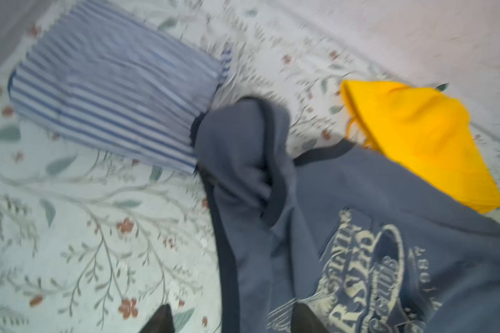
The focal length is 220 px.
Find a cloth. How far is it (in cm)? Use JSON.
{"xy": [414, 123], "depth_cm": 32.9}
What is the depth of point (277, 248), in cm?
25.8
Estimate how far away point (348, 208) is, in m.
0.294
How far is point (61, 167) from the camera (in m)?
0.227
